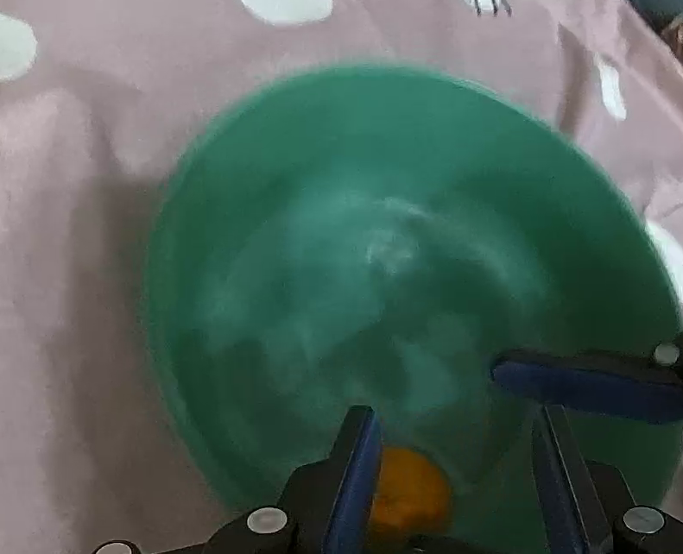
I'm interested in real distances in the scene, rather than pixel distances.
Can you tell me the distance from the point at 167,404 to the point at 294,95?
124 millimetres

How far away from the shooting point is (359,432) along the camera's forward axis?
0.108m

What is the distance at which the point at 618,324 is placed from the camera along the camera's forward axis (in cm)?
22.1

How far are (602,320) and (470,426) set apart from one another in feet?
0.268

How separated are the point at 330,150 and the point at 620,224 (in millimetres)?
136

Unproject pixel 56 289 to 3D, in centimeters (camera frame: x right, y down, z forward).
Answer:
(-11.2, 0.4, 18.6)

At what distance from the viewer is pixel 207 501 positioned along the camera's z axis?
0.526 feet

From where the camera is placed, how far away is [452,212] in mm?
265

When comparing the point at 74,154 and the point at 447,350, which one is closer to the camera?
the point at 74,154

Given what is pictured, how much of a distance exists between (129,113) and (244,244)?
3.97 inches

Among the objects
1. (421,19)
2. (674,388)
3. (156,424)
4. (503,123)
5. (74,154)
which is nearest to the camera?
(674,388)

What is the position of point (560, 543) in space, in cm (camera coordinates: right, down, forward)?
(3.5, 4.6, 7.7)

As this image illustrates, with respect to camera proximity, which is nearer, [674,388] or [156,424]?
[674,388]

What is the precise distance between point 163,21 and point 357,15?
0.135 metres

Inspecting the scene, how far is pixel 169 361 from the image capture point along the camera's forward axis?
138mm

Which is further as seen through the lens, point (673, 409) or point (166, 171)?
point (166, 171)

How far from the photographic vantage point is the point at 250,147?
0.198 meters

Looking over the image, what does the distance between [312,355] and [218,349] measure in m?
0.042

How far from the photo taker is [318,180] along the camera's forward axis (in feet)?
0.788

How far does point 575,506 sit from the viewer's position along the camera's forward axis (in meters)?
0.077

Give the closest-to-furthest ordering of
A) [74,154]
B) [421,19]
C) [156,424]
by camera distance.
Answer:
1. [156,424]
2. [74,154]
3. [421,19]

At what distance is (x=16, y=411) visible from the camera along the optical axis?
0.574ft

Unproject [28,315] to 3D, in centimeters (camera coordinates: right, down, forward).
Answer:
(-12.7, 1.4, 18.6)
